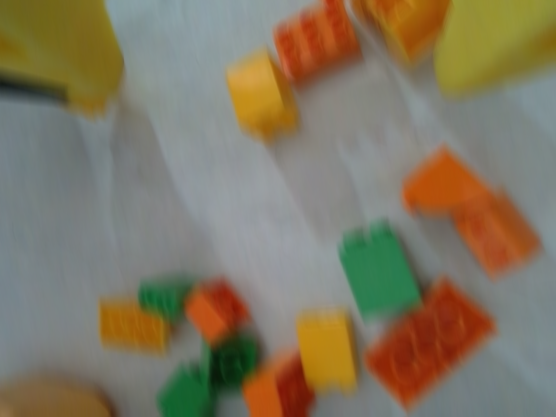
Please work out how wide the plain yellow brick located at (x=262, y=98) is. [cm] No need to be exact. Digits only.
4
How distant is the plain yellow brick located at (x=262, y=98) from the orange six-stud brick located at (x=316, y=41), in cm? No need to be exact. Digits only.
5
